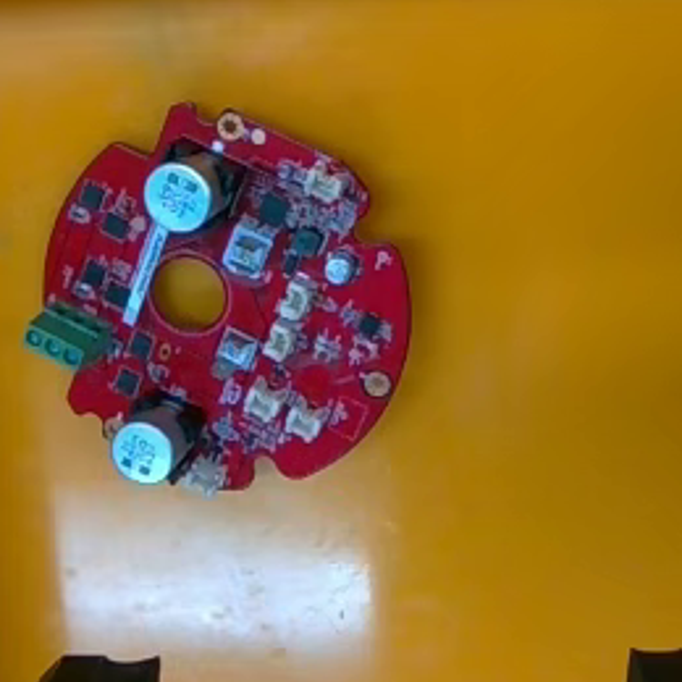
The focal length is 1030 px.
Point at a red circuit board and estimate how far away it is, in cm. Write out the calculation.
Pixel: (347, 360)
Edges: (57, 219), (395, 387)
Span in pixels = √((395 - 57)² + (387 - 219)²) = 377 px
Real span ≈ 9.1 cm
Depth = focal length × real span / span in pixels = 1030 × 9.1 / 377 = 24.9 cm
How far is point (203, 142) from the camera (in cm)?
23.7
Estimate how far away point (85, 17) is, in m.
0.238
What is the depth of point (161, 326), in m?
0.250
